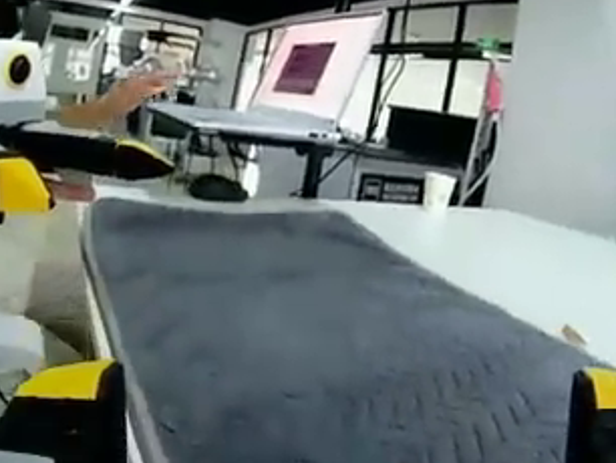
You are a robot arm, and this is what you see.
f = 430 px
the spot at column 510, row 101 minus the laptop at column 304, row 79 depth: 172.0 cm
less depth (the spot at column 576, row 117 vs the spot at column 361, row 272): The spot at column 361, row 272
lens-to-spot at column 260, row 226 distance: 51.6 cm
the spot at column 449, row 443 range from camera: 19.1 cm
range the spot at column 510, row 101 to the laptop at column 304, row 79: 225.6 cm
farther one between the spot at column 576, row 85 and the spot at column 439, row 296: The spot at column 576, row 85
